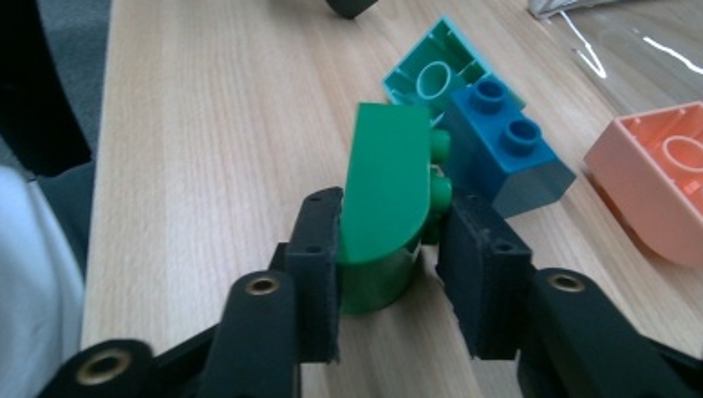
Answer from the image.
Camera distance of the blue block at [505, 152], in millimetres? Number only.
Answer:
102
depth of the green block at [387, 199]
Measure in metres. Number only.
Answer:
0.08
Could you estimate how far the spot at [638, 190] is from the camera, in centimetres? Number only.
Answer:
11
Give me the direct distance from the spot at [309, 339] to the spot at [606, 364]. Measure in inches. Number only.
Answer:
2
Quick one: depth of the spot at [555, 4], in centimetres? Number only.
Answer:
18
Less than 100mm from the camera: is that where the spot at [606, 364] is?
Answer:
yes
